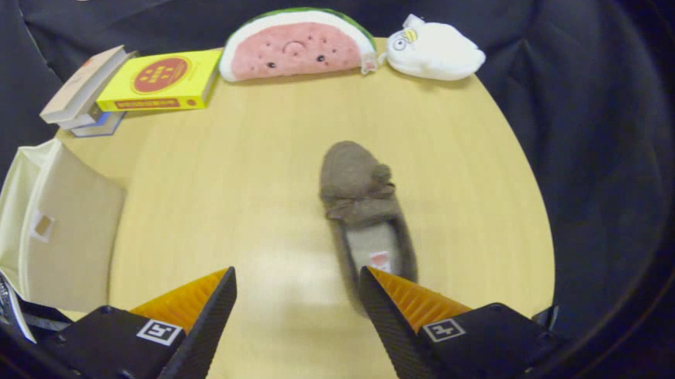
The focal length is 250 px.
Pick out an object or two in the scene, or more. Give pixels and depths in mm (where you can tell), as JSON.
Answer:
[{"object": "cream storage box", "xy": [53, 228]}, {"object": "watermelon plush", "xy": [297, 46], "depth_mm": 361}, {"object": "grey-brown shoe", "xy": [365, 212], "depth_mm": 249}, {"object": "white plush", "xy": [433, 53], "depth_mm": 372}]

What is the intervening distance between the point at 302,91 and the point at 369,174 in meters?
0.271

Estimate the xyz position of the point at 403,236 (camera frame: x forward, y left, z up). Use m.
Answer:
(0.258, -0.072, -0.059)

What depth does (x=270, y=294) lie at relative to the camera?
0.262 meters

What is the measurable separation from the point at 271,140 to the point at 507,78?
0.917 metres

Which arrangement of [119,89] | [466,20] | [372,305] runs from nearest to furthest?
[372,305] → [119,89] → [466,20]

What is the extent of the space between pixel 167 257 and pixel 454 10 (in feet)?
3.220

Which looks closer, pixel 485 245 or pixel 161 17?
pixel 485 245

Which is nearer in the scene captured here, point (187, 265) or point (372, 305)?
point (372, 305)

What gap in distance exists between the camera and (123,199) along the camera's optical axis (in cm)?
30.9

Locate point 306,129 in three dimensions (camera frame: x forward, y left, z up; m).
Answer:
(0.387, 0.048, 0.110)

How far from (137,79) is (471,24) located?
3.202 feet

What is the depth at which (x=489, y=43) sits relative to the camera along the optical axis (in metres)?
0.605

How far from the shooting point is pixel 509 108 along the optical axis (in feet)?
2.429

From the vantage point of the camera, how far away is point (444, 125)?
400 mm

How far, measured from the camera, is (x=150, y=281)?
0.253m

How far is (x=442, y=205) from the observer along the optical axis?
1.081ft

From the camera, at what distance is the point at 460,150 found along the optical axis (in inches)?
14.79
